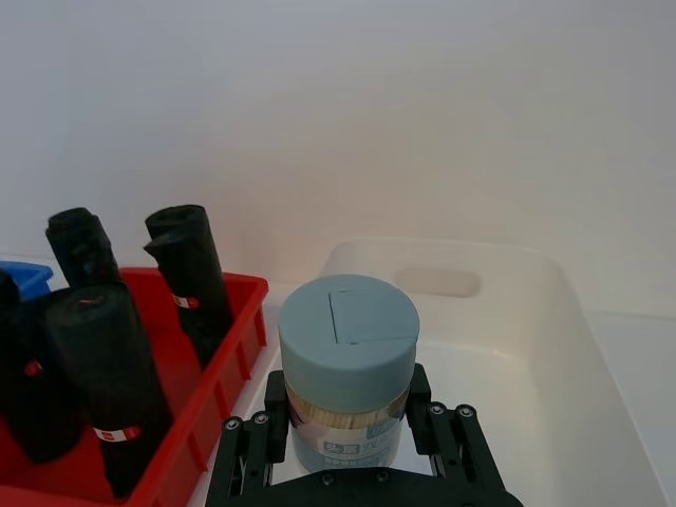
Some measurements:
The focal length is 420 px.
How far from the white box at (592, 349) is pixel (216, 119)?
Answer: 39.9 cm
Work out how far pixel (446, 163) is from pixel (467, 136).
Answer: 3.2 cm
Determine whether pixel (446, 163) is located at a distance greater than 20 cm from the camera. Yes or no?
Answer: yes
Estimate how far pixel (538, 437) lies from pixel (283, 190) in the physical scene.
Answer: 33.9 cm
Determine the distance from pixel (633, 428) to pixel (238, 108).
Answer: 41.3 cm
